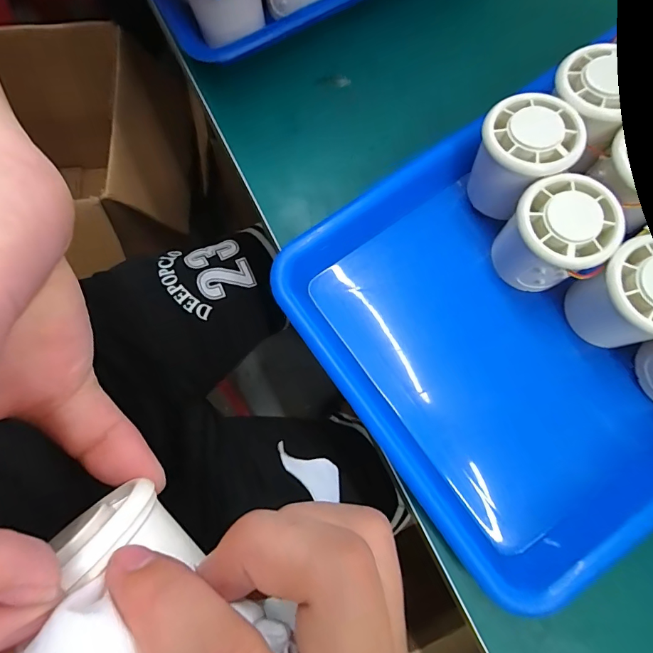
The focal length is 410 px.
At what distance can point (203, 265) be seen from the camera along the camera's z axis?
490 millimetres

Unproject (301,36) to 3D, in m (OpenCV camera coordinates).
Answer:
(-0.020, -0.233, 0.333)

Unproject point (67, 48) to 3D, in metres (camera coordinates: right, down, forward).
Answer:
(-0.482, -0.520, 0.771)

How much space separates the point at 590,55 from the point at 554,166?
0.085m

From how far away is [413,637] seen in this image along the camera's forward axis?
0.508 metres

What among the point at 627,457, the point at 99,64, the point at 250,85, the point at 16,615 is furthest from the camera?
the point at 99,64

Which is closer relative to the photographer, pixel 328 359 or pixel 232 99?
pixel 328 359

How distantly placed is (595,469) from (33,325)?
11.35 inches

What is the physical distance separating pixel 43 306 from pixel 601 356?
0.990 feet

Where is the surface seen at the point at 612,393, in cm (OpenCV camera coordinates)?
(17.9, 4.2, 25.9)

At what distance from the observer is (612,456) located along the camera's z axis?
0.801 feet

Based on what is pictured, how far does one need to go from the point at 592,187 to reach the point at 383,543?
0.752 feet

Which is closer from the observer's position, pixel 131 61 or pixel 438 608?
pixel 438 608

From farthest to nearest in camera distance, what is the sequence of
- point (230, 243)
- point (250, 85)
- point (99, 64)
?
1. point (99, 64)
2. point (230, 243)
3. point (250, 85)

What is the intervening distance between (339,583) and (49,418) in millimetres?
110

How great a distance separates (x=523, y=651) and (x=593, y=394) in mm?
153

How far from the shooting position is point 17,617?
0.089 metres

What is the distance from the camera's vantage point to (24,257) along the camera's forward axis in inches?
3.95

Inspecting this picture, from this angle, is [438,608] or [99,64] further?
[99,64]

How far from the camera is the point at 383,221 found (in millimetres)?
285

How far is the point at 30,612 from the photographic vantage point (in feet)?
0.299

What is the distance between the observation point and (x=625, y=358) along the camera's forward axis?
0.264 metres

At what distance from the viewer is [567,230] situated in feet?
0.754
